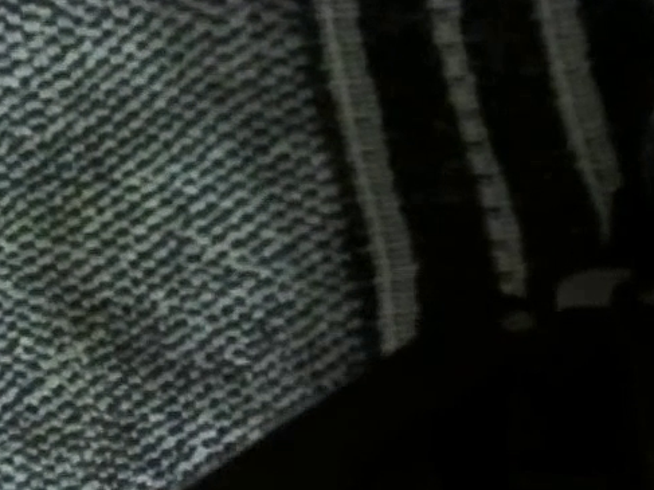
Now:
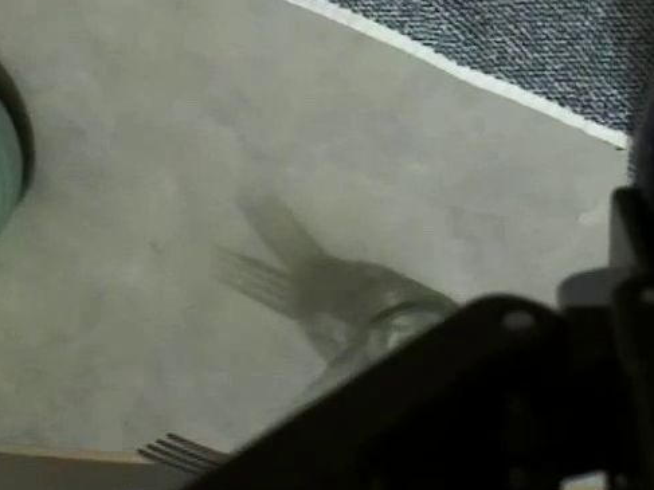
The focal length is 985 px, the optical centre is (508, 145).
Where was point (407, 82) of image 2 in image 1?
out of view
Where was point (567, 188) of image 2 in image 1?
out of view
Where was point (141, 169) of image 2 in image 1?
out of view
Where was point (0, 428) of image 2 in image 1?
out of view
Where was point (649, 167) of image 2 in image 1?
moved
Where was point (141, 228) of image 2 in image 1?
out of view
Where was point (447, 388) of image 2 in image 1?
on the gripper
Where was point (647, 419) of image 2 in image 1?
on the gripper
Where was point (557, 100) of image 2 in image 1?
out of view
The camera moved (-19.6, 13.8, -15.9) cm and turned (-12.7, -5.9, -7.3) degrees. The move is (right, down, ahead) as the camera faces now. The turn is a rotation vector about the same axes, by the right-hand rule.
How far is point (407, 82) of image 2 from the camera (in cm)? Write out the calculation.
Match in image 1: out of view, so can't triangulate
Estimated depth ≈ 49.9 cm
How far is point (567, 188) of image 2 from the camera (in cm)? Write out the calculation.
Match in image 1: out of view, so can't triangulate
Estimated depth ≈ 48.6 cm
